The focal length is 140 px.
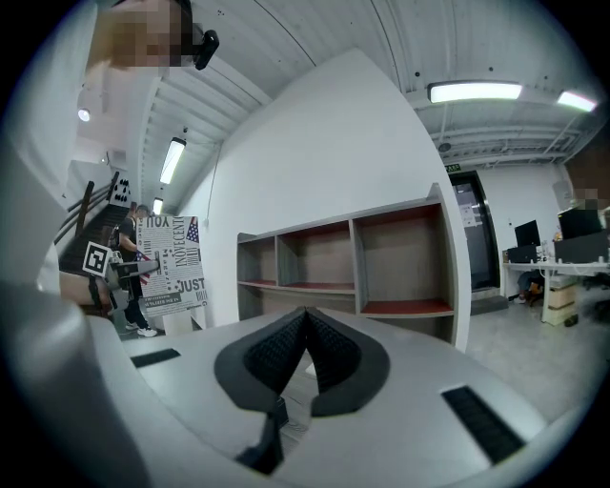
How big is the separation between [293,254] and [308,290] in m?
0.236

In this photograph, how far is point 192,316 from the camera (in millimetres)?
1717

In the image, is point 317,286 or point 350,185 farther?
point 350,185

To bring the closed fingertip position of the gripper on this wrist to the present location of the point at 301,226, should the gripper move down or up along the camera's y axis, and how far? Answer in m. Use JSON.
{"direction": "up", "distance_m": 0.107}

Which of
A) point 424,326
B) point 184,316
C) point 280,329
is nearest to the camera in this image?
point 280,329

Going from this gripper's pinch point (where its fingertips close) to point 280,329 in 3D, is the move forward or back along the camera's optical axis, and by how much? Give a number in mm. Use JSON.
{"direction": "back", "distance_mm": 29}

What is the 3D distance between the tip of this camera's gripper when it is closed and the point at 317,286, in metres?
0.399

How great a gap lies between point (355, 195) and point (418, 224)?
26.7 centimetres

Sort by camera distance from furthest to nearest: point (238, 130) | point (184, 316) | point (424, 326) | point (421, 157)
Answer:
point (238, 130), point (184, 316), point (421, 157), point (424, 326)

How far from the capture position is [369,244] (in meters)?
0.491

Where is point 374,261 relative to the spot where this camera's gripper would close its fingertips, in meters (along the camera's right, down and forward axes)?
(0.246, 0.019, 0.370)

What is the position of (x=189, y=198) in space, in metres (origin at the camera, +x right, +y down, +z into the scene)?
(-2.503, -0.907, 2.522)

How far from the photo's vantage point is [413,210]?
34.6 cm

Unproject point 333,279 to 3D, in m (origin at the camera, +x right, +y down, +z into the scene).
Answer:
(0.108, 0.156, 0.564)

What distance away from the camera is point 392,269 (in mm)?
439

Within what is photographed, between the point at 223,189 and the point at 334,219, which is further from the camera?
the point at 223,189

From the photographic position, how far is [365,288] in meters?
0.445

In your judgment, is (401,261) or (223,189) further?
(223,189)

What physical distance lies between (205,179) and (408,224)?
2.595 m

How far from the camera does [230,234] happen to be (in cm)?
112.6

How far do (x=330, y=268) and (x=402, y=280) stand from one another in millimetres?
275

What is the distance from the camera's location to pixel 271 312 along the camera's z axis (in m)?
0.735

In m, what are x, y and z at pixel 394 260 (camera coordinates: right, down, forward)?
(0.296, 0.066, 0.439)

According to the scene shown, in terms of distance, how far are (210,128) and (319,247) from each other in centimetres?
229.6

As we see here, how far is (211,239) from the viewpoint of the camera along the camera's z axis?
1.389m

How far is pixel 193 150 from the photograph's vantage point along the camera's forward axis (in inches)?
70.24

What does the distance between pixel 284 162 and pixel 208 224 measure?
124.9 centimetres
